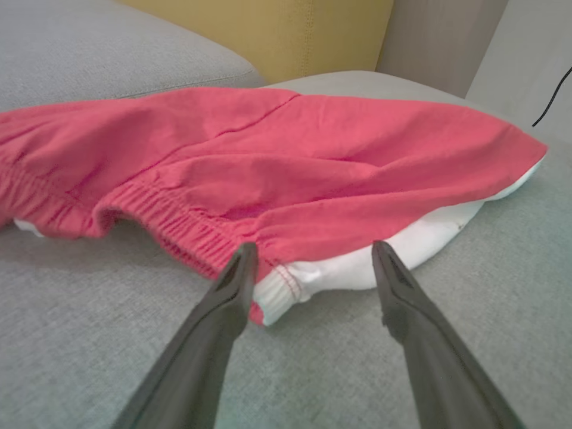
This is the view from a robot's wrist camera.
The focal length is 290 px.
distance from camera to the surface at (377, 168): 16.7 cm
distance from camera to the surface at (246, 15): 59.9 cm
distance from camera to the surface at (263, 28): 58.5 cm
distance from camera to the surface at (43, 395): 10.1 cm
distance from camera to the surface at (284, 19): 55.0 cm
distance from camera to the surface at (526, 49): 70.1 cm
